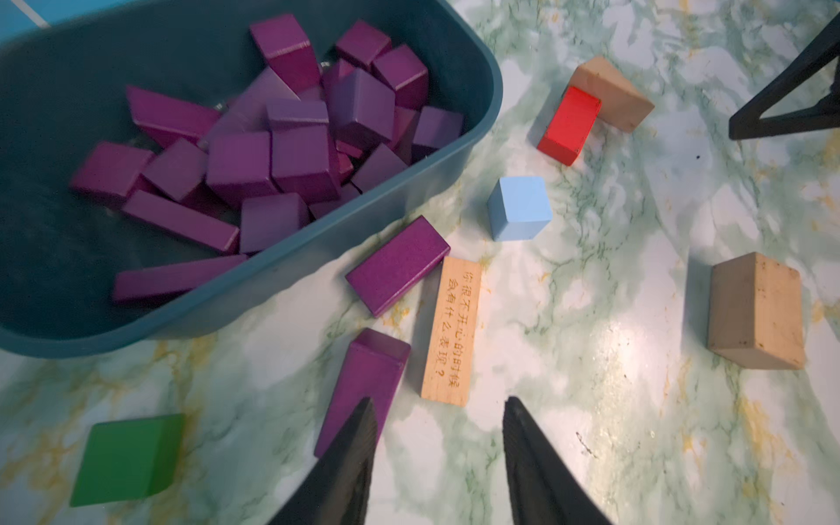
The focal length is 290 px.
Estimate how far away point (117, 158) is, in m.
0.166
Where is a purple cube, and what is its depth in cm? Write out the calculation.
Location: (106, 179)
Edges: (107, 206), (120, 145)
Size in the image = sqrt((120 - 107)^2 + (206 - 145)^2) = 62 px
Physical size: about 3.4 cm
Depth = focal length * physical size / size in the image = 290 * 3.4 / 62 = 15.9 cm
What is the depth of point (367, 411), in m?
0.085
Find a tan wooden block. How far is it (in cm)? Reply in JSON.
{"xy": [757, 288], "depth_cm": 17.8}
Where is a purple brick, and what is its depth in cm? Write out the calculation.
Location: (409, 256)
Edges: (360, 297), (439, 234)
Size in the image = sqrt((439 - 360)^2 + (297 - 234)^2) = 101 px
Physical size: about 6.0 cm
Depth = focal length * physical size / size in the image = 290 * 6.0 / 101 = 17.2 cm
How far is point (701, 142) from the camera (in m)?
0.258
